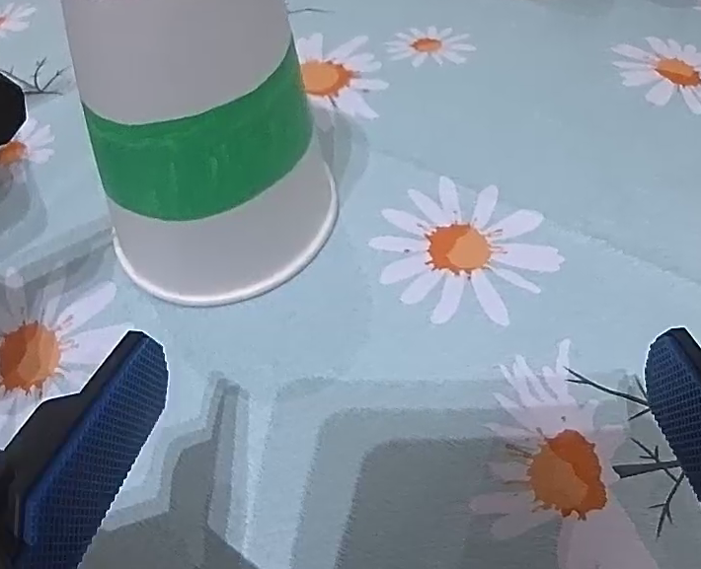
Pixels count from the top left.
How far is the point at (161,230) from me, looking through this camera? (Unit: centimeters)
Roughly 15.5 cm from the viewpoint.
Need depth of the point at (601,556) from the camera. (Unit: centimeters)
12.1 cm from the camera.
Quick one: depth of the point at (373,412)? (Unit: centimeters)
About 14.9 cm.
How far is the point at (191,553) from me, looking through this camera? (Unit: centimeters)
12.8 cm from the camera.
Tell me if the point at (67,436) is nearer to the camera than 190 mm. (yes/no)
yes
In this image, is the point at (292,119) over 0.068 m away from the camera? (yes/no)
yes
